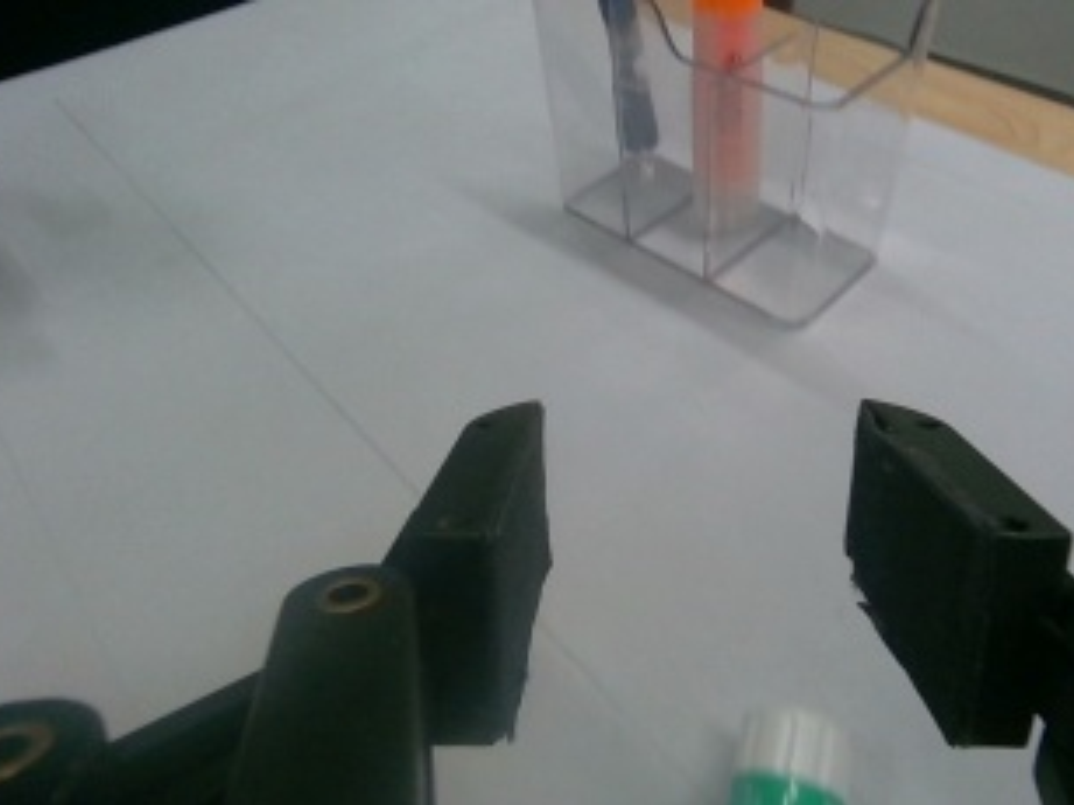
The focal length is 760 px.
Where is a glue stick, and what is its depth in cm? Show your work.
Position in the image: (788, 782)
Edges: (736, 775), (844, 775)
Size in pixels = 844 - 736 = 108 px
True size: about 2.2 cm
Depth = focal length * true size / size in pixels = 760 * 2.2 / 108 = 15.5 cm
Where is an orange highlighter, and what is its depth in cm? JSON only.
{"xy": [722, 148], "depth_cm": 24.3}
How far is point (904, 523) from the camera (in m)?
0.087
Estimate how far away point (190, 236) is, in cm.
33.4
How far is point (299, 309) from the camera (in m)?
0.297
